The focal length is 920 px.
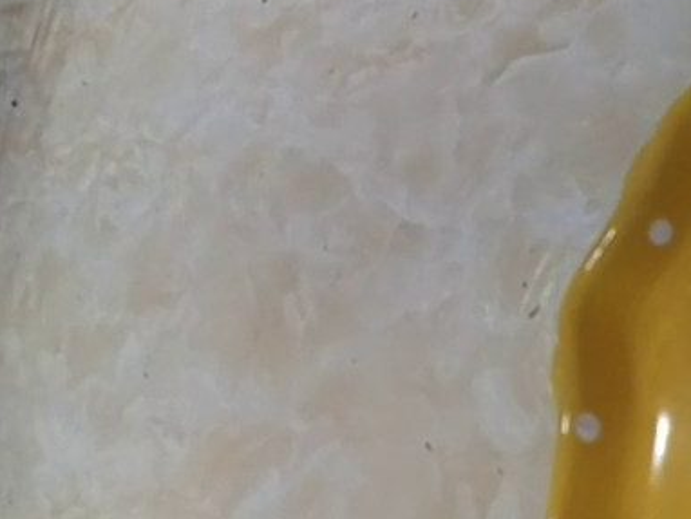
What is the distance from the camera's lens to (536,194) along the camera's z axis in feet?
0.855

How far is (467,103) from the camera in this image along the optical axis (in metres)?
0.280

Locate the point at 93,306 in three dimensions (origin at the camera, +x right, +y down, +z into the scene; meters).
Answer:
(-0.099, 0.019, 0.356)

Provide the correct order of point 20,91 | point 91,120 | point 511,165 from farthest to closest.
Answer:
point 20,91
point 91,120
point 511,165

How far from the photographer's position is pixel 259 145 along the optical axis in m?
0.324

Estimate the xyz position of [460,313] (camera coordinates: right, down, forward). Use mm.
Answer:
(33, 16, 267)

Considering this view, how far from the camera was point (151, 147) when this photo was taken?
35.7cm

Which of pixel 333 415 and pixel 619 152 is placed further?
pixel 333 415

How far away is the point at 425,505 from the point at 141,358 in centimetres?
12.8

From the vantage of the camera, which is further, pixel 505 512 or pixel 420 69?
pixel 420 69

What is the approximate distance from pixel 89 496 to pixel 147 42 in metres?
0.184

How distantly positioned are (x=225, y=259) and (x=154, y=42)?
4.24 inches

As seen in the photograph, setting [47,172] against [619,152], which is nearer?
[619,152]

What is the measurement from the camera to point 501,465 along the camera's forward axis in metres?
0.250

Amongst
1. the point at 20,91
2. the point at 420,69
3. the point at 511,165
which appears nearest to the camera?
the point at 511,165

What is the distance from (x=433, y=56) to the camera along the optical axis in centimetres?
29.1

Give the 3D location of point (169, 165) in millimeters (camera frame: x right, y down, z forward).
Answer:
(-68, -36, 349)

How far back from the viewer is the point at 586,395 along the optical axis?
189mm

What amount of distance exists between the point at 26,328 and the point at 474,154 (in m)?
0.211

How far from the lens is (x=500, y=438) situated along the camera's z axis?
25.2 centimetres

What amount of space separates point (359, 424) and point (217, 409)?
57 mm

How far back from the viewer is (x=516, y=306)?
0.845ft

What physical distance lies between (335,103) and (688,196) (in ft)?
0.479
